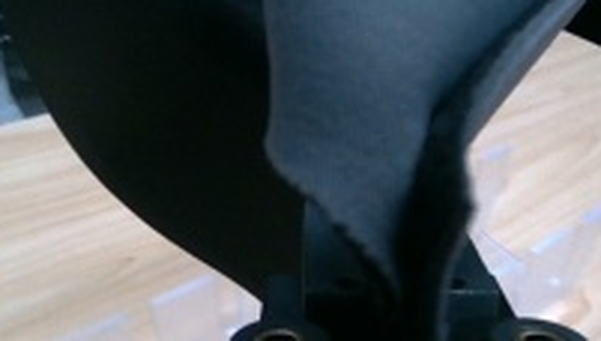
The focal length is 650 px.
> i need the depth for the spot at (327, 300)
8.3 centimeters
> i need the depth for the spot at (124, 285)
34.2 centimeters
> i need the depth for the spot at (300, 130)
7.1 centimeters
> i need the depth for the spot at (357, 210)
7.2 centimeters
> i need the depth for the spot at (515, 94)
55.4 centimeters
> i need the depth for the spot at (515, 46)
7.2 centimeters
